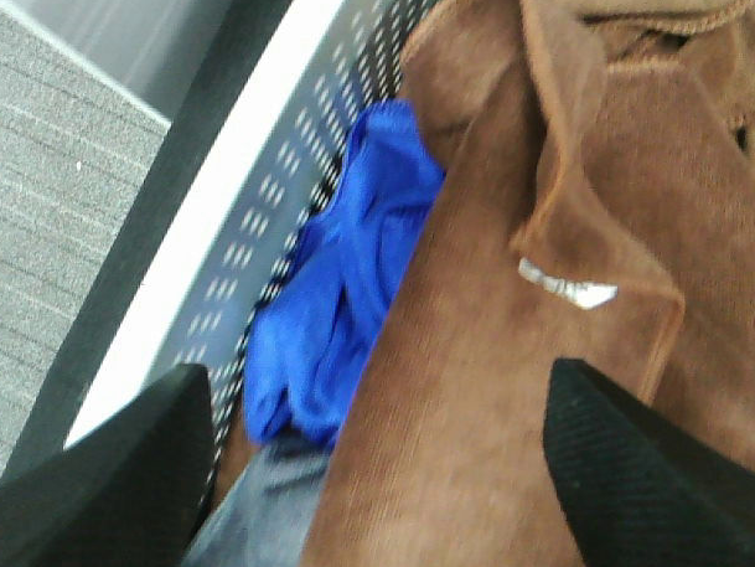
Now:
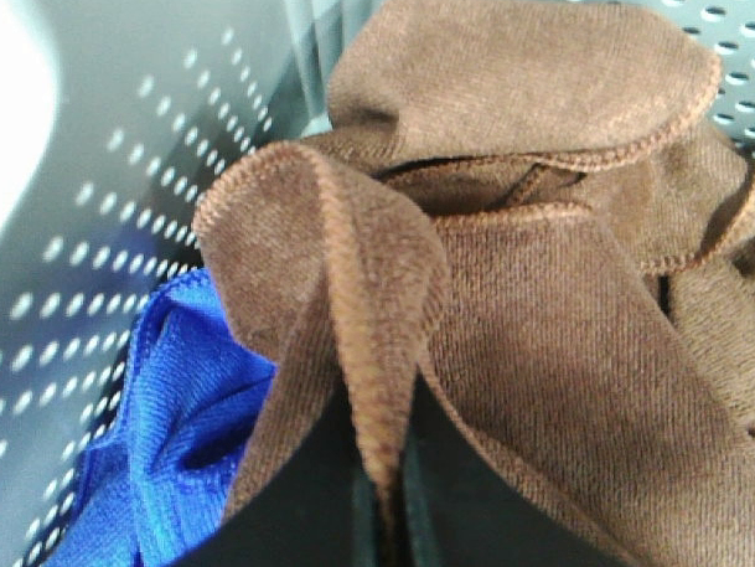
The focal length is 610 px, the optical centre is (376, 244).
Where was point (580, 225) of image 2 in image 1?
[677, 73]
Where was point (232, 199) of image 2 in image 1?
[435, 29]
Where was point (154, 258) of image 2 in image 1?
[367, 79]
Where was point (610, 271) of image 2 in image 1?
[698, 110]
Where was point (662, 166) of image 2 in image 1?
[744, 41]
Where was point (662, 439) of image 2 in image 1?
[731, 239]
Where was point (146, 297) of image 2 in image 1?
[355, 116]
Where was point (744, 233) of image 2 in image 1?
out of view
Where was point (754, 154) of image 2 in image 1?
out of view
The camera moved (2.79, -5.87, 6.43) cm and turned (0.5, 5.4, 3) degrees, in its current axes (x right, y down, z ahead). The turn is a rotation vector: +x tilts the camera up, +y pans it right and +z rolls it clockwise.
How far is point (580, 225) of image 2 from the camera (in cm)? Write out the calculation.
Same point in image 1: (677, 73)
Lens distortion: small
Without the rotation = (677, 73) rotated by (-0.5, -5.4, -3) degrees = (599, 72)
Parallax in y = 72 - 225 = -153 px
Pixels from centre = 72 - 244 = -172 px
Depth = (focal length * move down - pixels from centre * move ahead) / parallax = (610 * (-5.87) - (-172) * 6.43) / (-153) = (-3580.7 - (-1105.96)) / (-153) = -2474.74 / (-153) = 16.2 cm
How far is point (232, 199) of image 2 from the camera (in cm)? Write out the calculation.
Same point in image 1: (435, 29)
Lens distortion: small
Without the rotation = (435, 29) rotated by (-0.5, -5.4, -3) degrees = (366, 34)
Parallax in y = 34 - 199 = -165 px
Pixels from centre = 34 - 244 = -210 px
Depth = (focal length * move down - pixels from centre * move ahead) / parallax = (610 * (-5.87) - (-210) * 6.43) / (-165) = (-3580.7 - (-1350.3)) / (-165) = -2230.4 / (-165) = 13.5 cm
